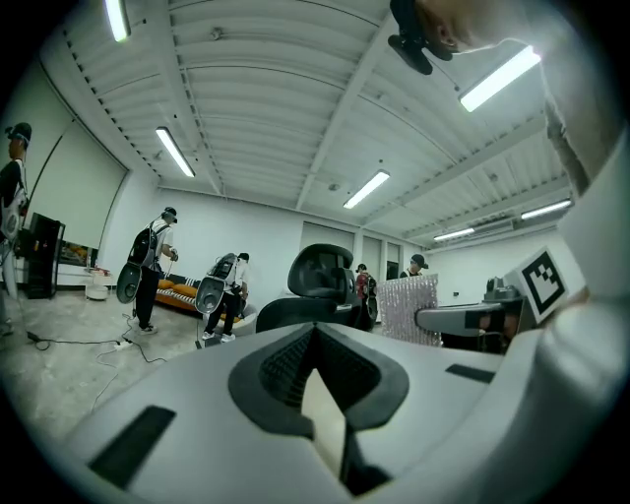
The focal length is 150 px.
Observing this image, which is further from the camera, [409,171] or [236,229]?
[236,229]

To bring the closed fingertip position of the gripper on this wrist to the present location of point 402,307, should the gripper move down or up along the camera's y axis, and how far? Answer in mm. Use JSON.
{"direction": "down", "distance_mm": 30}

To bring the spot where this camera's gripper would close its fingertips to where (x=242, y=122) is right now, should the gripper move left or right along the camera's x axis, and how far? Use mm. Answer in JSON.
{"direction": "left", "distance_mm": 967}

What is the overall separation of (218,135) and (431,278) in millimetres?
2851

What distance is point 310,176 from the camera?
7.768 ft

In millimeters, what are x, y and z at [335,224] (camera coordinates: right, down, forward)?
(580, -724, 4070)

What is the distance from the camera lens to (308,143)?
6.059 ft

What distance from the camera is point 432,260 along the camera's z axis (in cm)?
440.7

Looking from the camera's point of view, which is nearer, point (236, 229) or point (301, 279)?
point (301, 279)

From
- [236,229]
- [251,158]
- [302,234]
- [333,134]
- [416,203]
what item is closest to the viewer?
[333,134]

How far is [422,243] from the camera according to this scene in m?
4.415

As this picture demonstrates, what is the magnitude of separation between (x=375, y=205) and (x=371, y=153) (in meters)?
1.538

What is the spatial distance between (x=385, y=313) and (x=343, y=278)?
28.1 cm

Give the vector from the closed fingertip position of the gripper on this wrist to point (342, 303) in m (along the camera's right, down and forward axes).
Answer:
(0.082, 0.119, 0.352)

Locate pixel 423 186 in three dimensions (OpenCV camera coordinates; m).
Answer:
(1.958, -1.154, 2.183)

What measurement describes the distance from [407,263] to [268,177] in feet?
15.208

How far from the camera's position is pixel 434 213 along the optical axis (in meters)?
2.909

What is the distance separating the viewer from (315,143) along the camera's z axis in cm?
183.4

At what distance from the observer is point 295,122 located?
4.997 ft

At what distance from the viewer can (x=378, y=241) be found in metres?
4.566

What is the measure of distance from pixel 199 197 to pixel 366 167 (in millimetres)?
3842

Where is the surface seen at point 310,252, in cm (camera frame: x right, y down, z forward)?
(-1.2, 0.5, 48.9)

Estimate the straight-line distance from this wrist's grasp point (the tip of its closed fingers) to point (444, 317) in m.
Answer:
0.142

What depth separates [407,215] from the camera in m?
3.284

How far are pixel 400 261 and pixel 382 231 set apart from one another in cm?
121.1

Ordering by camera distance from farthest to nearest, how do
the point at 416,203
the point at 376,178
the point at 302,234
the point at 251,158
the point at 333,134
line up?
the point at 302,234 > the point at 416,203 > the point at 251,158 > the point at 376,178 > the point at 333,134

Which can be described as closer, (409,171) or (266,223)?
(409,171)
